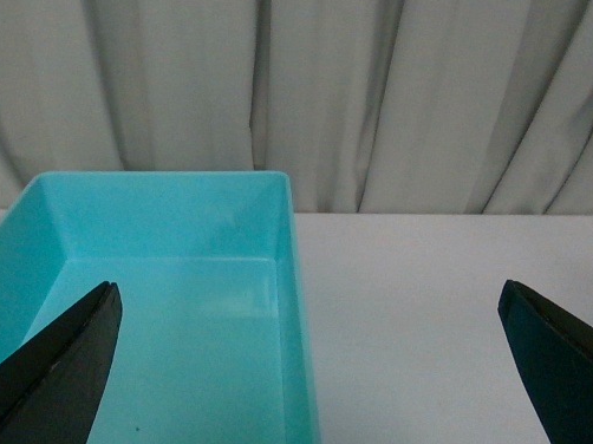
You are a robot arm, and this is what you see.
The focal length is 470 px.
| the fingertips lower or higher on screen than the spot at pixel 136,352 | higher |
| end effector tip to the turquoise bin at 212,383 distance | 0.301 metres |
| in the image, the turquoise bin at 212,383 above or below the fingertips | below |
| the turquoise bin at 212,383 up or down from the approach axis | down |
